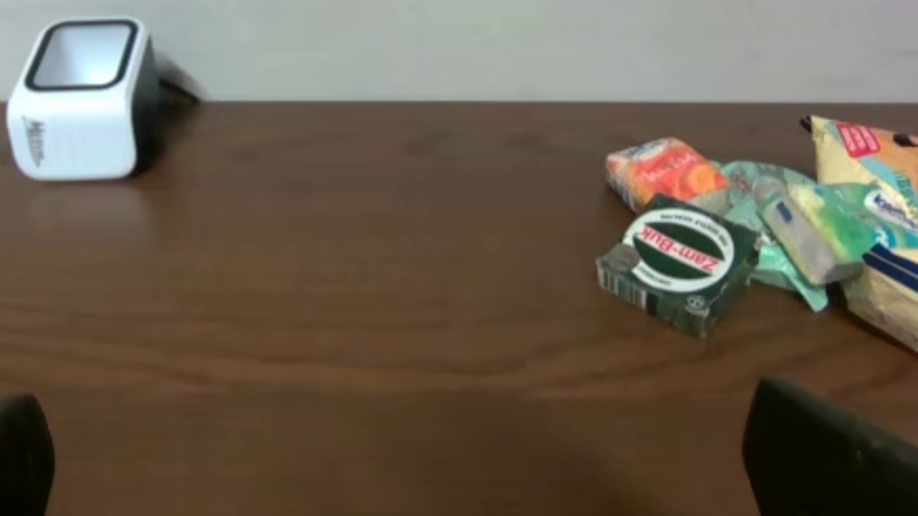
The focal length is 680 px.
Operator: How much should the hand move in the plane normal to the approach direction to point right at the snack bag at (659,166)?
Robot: Right by 174 mm / down by 88 mm
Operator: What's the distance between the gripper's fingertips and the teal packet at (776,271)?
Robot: Around 363 mm
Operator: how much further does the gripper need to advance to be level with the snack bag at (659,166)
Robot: Around 338 mm
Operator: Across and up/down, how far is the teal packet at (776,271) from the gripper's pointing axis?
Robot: Right by 219 mm / down by 122 mm
